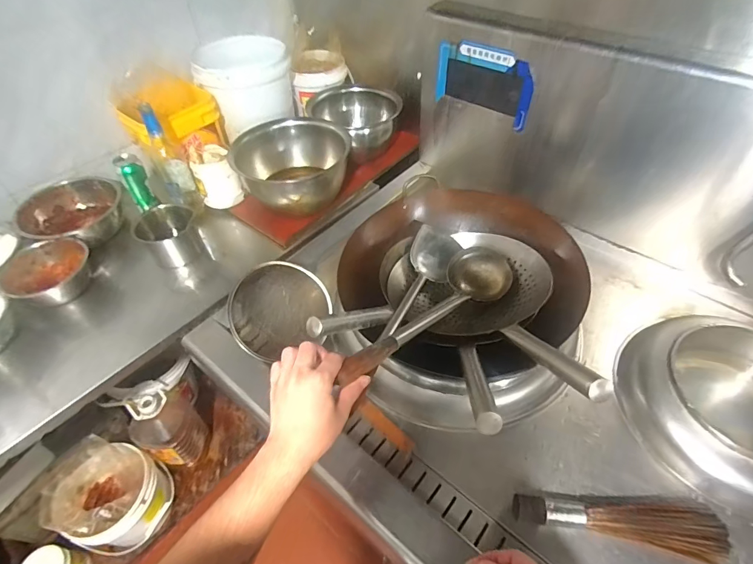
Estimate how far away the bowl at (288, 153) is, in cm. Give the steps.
Edges: (227, 157), (348, 157)
Physical size ≈ 30.3 cm
Apparent size = 348 - 227 = 121 px
Focal length ≈ 410 px
Distance = focal length * physical size / apparent size = 410 * 30.3 / 121 = 102.7 cm
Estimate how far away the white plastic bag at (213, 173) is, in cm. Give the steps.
Edges: (202, 146), (229, 208)
Physical size ≈ 17.7 cm
Apparent size = sqrt((229 - 202)^2 + (208 - 146)^2) = 68 px
Distance = focal length * physical size / apparent size = 410 * 17.7 / 68 = 106.7 cm
